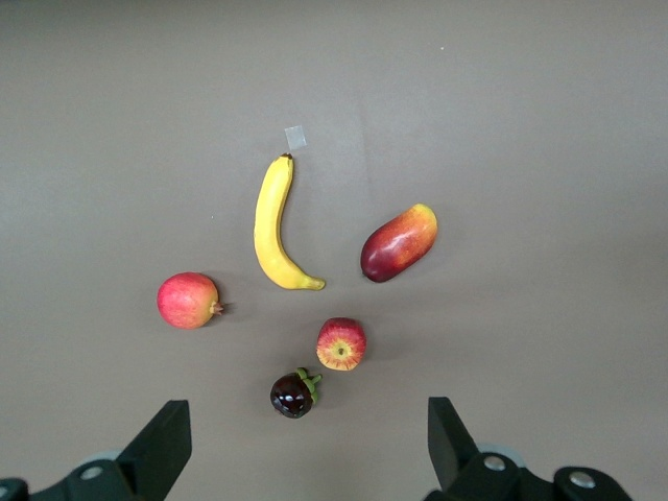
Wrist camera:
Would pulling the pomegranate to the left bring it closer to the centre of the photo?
no
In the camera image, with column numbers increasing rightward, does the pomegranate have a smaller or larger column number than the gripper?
smaller
